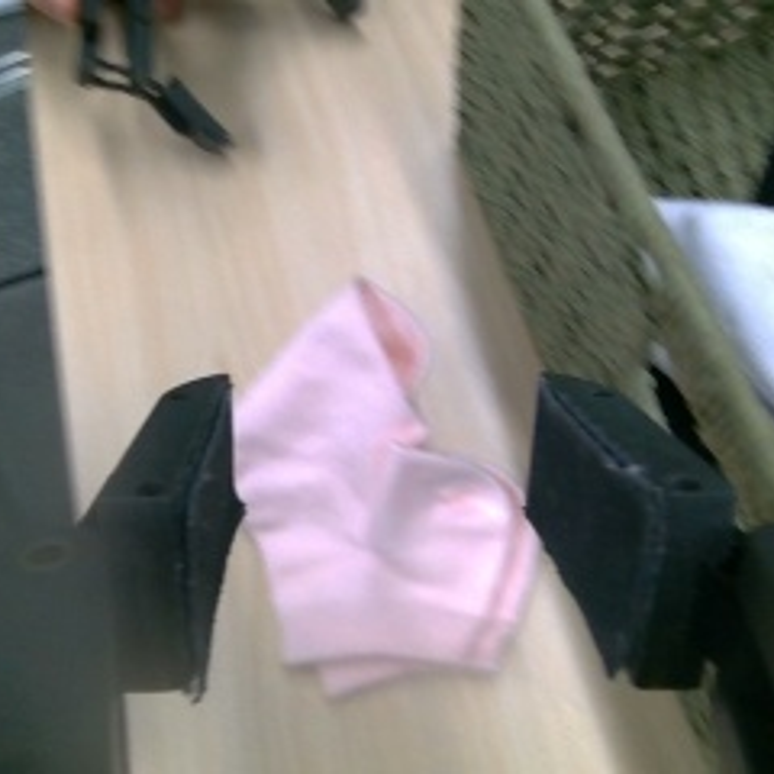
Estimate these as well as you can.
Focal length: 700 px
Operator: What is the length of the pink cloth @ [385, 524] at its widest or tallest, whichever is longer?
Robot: 14.4 cm
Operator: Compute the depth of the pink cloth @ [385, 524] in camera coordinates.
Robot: 25.9 cm
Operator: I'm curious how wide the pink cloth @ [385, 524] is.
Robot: 8.7 cm
